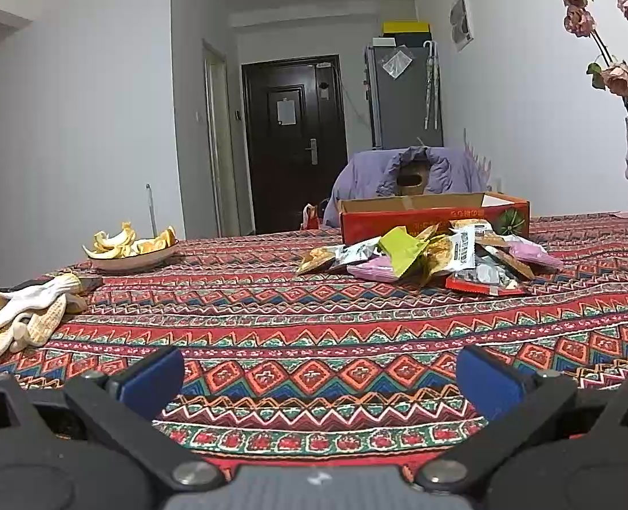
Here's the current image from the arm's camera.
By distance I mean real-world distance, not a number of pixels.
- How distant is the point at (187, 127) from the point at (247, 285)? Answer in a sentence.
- The direct distance between the point at (247, 285) and the point at (187, 127) works out to 2.91 metres.
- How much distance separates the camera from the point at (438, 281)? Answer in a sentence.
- Along the camera's viewing axis, the point at (438, 281) is 0.52 metres out.
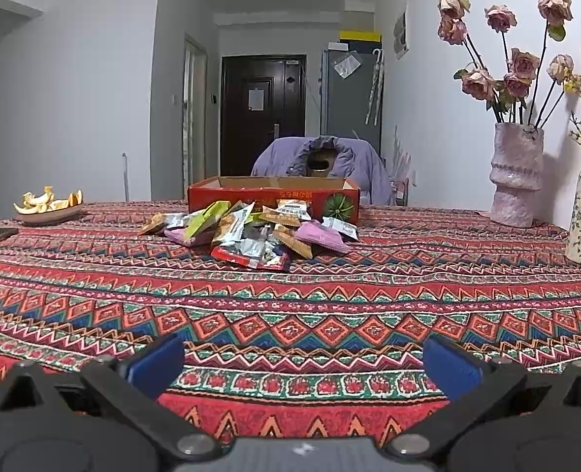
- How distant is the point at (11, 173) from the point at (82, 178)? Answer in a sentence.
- The direct distance between the point at (82, 178) and the point at (11, 173) works out to 1.04 metres.
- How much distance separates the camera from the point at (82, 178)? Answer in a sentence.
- Along the camera's viewing axis, the point at (82, 178) is 2.99 metres out.
